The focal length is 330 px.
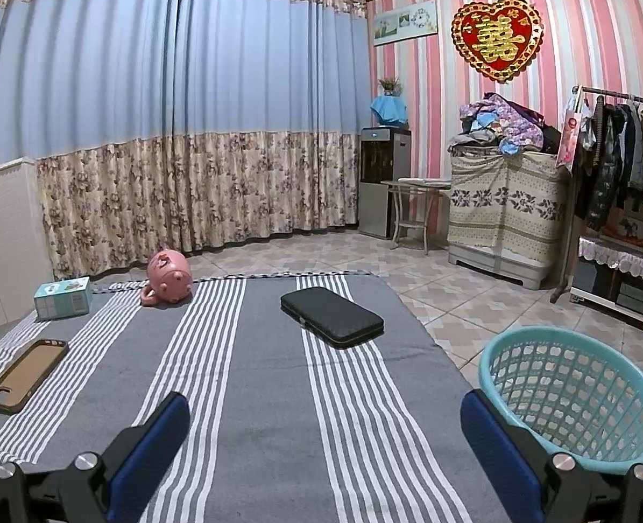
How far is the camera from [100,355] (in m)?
0.346

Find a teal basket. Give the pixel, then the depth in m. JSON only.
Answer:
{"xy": [573, 399], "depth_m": 0.336}

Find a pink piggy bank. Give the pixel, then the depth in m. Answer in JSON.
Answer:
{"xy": [168, 277], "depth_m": 0.484}

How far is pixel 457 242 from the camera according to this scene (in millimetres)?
2194

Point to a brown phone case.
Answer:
(27, 367)

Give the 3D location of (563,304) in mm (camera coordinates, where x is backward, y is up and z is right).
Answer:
(-1572, -216, 1437)

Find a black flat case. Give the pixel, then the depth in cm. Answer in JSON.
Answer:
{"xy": [332, 316], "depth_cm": 42.8}

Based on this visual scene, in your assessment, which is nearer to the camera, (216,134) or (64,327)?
(64,327)

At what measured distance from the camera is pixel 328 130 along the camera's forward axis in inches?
113.43

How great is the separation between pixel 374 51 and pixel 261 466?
3.613 m

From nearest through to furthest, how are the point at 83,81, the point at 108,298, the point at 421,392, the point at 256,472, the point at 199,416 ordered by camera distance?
1. the point at 256,472
2. the point at 199,416
3. the point at 421,392
4. the point at 108,298
5. the point at 83,81

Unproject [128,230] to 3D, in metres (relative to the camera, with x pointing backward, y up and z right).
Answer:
(-2.109, 0.253, -1.395)

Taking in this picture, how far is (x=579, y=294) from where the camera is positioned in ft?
5.156

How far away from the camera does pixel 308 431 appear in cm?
25.2

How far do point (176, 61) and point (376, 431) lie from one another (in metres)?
2.624

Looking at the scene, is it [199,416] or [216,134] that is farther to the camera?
[216,134]

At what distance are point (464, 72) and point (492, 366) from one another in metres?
2.759

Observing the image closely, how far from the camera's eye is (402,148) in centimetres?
280.6

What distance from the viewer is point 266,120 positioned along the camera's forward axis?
2.558 m

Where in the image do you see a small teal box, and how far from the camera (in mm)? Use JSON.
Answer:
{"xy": [63, 298], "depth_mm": 436}

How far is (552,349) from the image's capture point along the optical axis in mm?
359

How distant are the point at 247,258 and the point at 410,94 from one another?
2.088 meters
